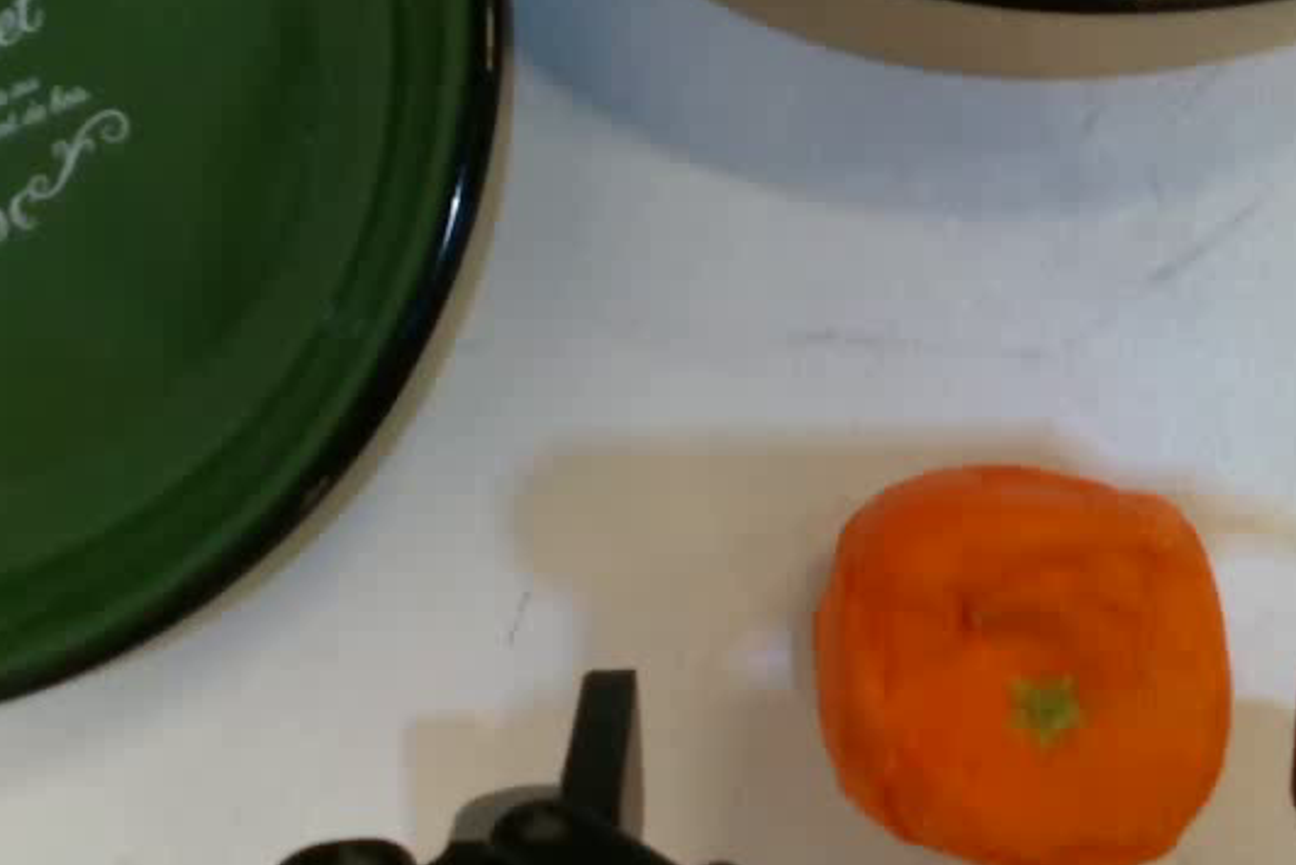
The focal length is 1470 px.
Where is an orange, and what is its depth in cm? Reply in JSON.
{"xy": [1026, 666], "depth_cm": 19.9}
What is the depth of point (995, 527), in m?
0.206
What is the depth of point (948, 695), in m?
0.200
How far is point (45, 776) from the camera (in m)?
0.264
